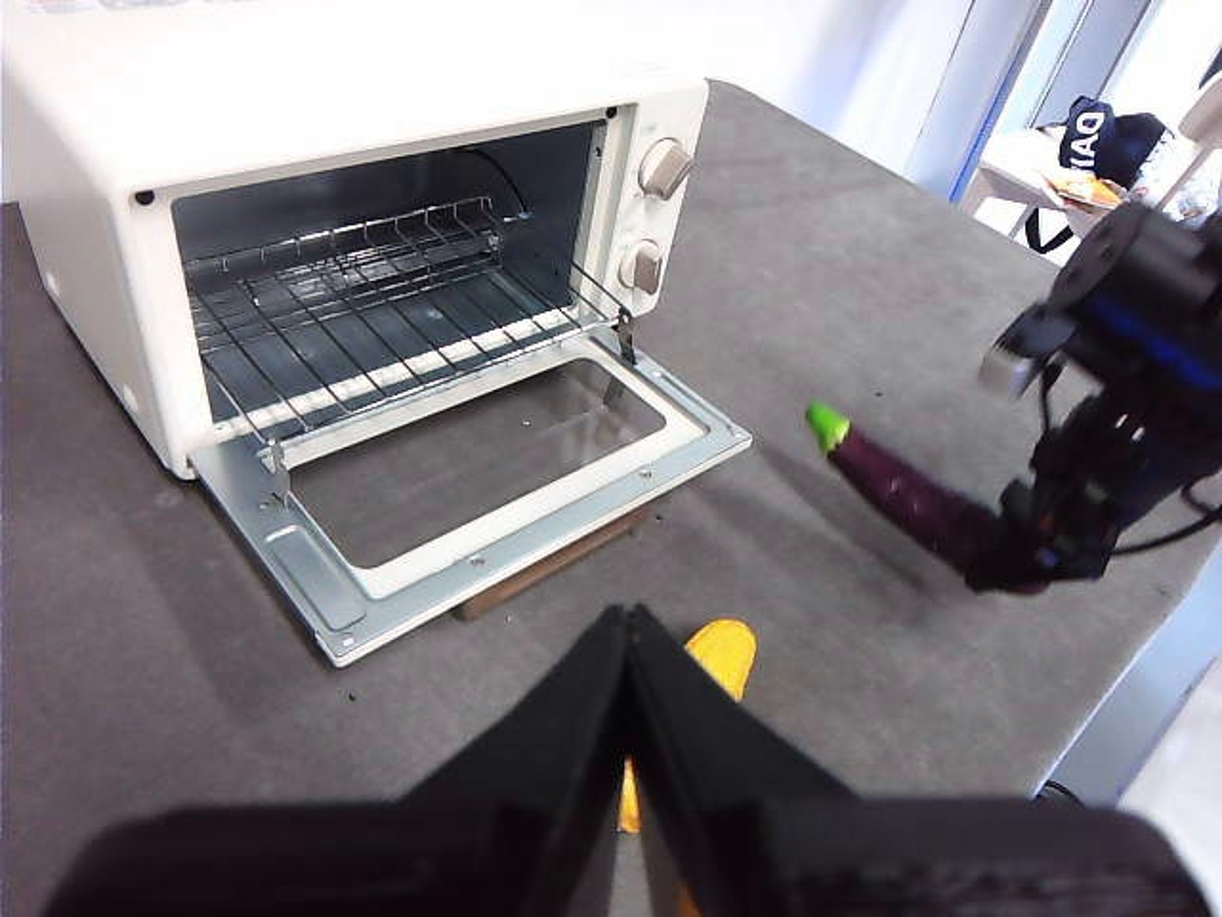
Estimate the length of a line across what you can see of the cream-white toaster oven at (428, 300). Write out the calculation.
Actual size ≈ 36.6 cm
Edge pixels: (84, 344), (664, 271)
Size in pixels = √((664 − 84)² + (344 − 271)²) = 585 px
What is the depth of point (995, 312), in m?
0.83
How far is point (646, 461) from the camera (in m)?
0.53
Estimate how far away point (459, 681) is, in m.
0.45
